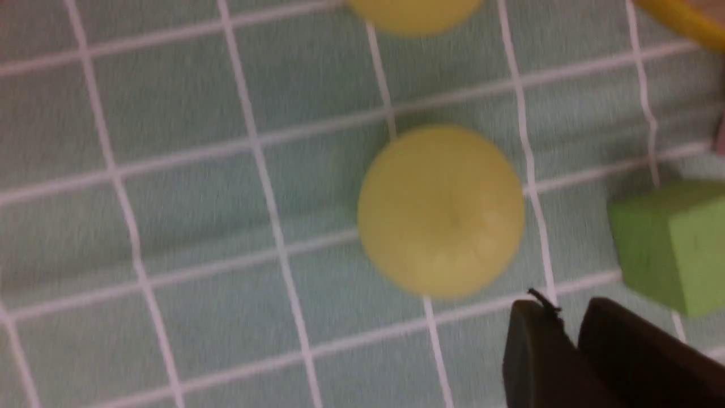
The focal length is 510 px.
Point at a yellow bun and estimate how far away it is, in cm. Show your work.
Position in the image: (442, 199)
Opposite edges: (441, 126), (441, 297)
Size in the image = 297 - 126 = 171 px
True size ≈ 5.4 cm
Depth = focal length * true size / size in the image = 510 * 5.4 / 171 = 16.1 cm
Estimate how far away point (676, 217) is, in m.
0.161
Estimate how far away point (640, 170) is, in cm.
19.5
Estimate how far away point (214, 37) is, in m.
0.176
